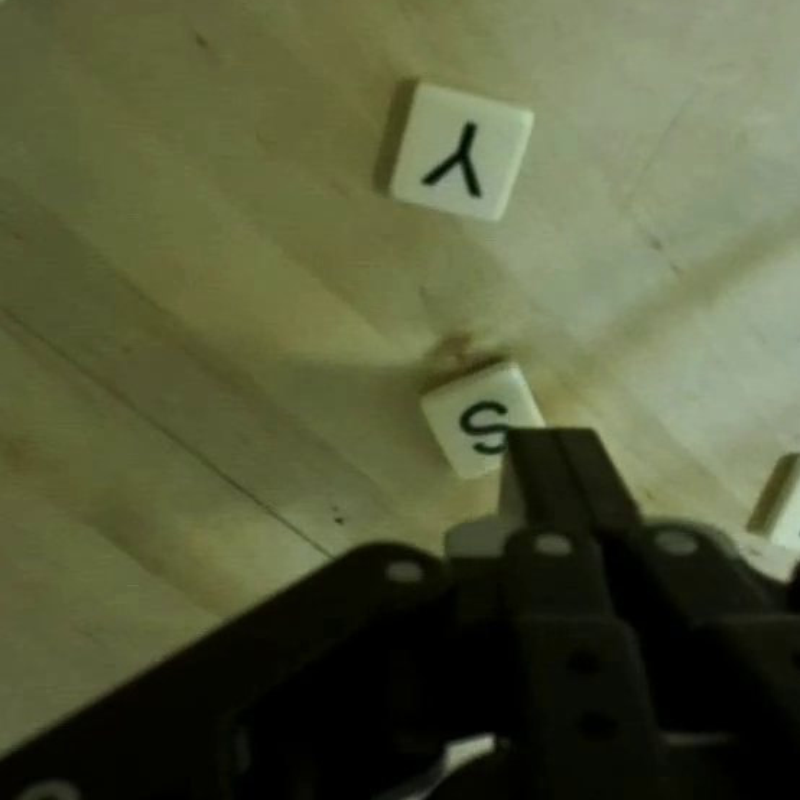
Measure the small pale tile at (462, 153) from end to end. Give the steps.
Real size ≈ 1.9 cm
Endpoints: (403, 138), (519, 169)
Size in the image = √((519 − 403)² + (169 − 138)²) = 120 px
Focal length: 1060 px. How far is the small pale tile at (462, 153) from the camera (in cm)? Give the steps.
Distance from the camera = focal length × real size ÷ size in the image = 1060 × 1.9 ÷ 120 = 16.8 cm
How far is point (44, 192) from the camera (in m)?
0.174
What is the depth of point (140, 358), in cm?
18.9
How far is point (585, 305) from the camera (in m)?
0.182
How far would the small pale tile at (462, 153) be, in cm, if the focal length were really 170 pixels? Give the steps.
Distance from the camera = focal length × real size ÷ size in the image = 170 × 1.9 ÷ 120 = 2.7 cm
